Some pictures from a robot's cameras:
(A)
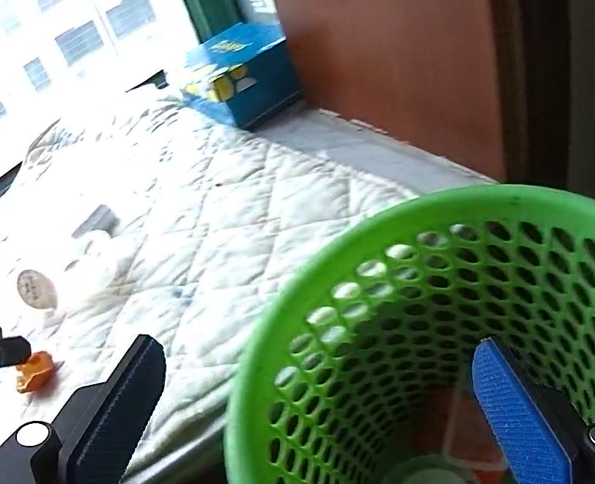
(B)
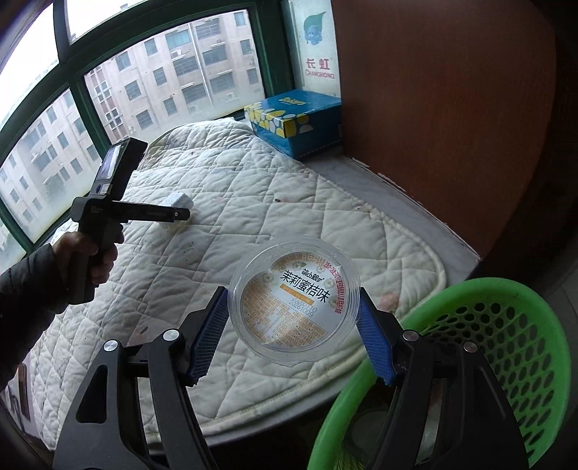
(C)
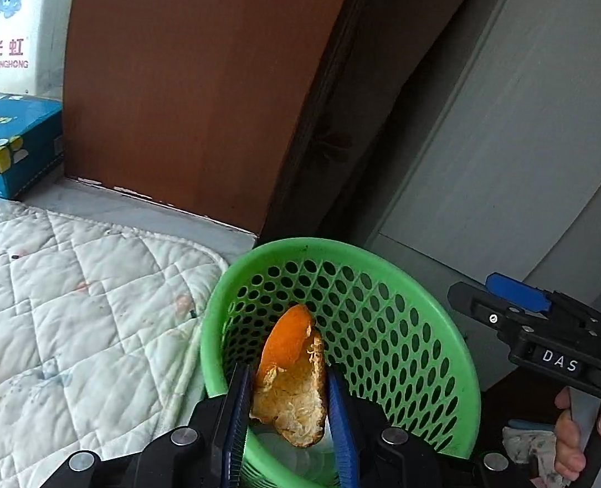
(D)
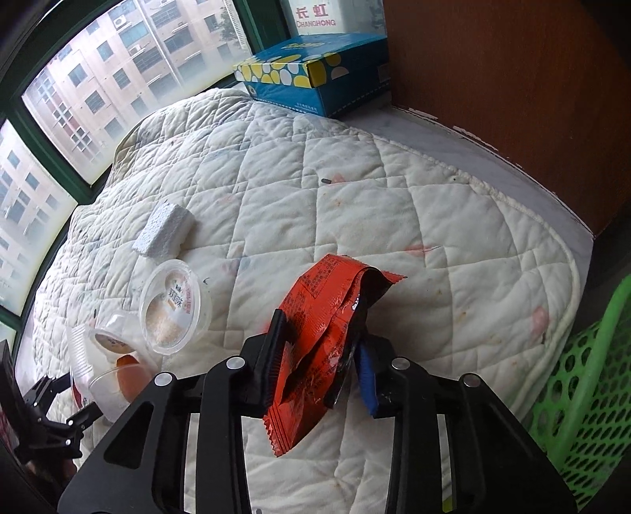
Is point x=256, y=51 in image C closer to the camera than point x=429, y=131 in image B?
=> Nope.
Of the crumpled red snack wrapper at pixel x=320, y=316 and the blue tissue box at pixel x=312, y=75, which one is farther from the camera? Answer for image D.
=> The blue tissue box.
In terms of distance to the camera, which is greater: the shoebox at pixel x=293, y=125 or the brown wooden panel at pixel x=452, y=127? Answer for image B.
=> The shoebox.
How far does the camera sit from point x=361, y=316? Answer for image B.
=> 102 mm.
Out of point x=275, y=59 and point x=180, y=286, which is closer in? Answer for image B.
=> Point x=180, y=286.
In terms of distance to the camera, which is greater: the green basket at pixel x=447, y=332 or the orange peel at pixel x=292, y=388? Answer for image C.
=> The green basket.
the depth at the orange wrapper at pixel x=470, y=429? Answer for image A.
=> 341 mm.
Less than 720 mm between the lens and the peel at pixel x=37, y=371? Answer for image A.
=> Yep.
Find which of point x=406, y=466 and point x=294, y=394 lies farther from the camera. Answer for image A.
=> Point x=406, y=466.
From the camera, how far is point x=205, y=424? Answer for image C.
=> 79 mm.
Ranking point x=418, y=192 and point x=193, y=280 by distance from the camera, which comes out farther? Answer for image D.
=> Point x=418, y=192.
